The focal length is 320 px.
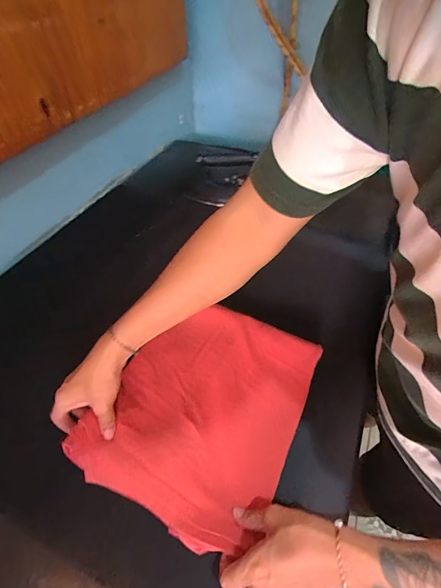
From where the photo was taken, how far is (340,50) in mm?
231

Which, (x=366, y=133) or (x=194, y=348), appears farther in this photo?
(x=194, y=348)

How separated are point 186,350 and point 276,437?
198 millimetres

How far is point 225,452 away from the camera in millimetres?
444

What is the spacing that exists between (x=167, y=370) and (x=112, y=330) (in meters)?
0.155

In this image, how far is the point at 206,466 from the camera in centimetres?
43.0

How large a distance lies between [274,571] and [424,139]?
0.403 meters

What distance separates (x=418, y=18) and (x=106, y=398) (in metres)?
0.457

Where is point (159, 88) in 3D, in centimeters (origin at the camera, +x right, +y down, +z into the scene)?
(-19.4, -65.7, 101.7)

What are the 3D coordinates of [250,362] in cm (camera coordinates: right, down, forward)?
(5.0, 11.6, 53.2)

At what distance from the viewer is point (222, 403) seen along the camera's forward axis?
19.44 inches

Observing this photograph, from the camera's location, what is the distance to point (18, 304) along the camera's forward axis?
683 millimetres

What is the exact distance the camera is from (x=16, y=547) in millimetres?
390

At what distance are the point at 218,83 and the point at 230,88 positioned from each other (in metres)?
0.095

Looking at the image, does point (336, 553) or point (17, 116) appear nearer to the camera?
point (336, 553)

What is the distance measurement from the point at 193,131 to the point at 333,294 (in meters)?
0.988

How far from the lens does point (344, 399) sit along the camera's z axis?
0.584m

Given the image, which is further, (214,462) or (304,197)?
(214,462)

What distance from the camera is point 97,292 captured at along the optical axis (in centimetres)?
75.0

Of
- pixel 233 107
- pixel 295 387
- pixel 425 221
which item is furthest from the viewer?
pixel 233 107

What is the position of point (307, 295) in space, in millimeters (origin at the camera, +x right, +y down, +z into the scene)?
(200, 3, 736)

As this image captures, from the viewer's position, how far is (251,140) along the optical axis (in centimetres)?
158.1

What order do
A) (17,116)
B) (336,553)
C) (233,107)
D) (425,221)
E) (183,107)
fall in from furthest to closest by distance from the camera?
(233,107) > (183,107) > (17,116) > (336,553) > (425,221)
